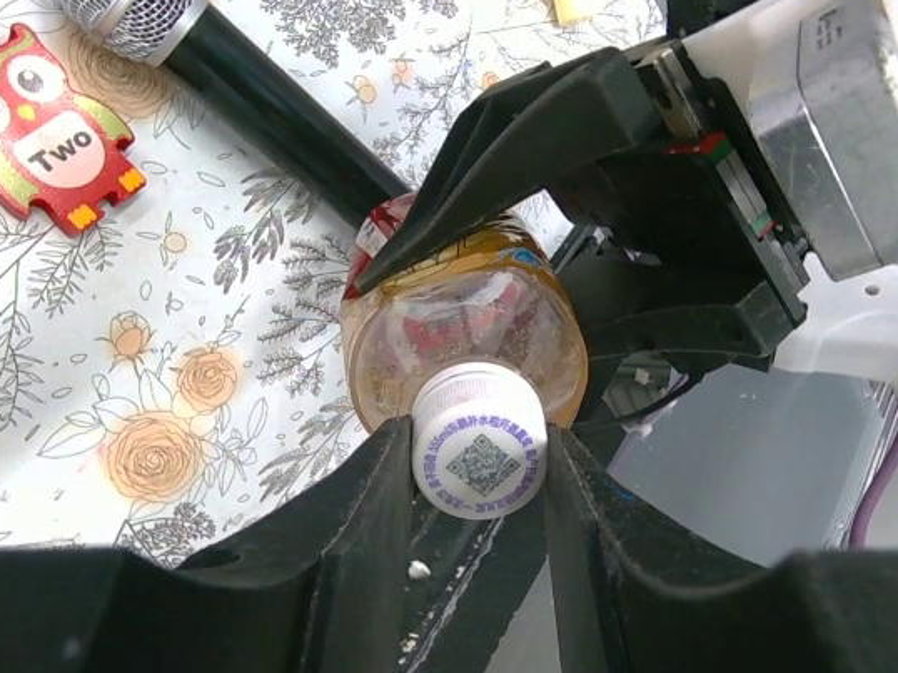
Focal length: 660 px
> Compared to the cap located at (478, 458), is the owl block located at (49, 144) more to the left or to the right in this photo?
left
> Compared with the cap located at (478, 458), is the microphone farther from the camera or closer to it?
farther
> In the picture, does the path from the bottle to the microphone go down or up?
up
> Relative to the bottle, is the owl block located at (49, 144) farther from or closer to the camera?
farther
> Where is the bottle relative to the microphone in the image, left or right?
right
> Tell me whether the owl block located at (49, 144) needs to go down or up in the image to reach the microphone.
up
> Does the cap located at (478, 458) have a width above 1.7 centimetres? Answer yes or no.
yes
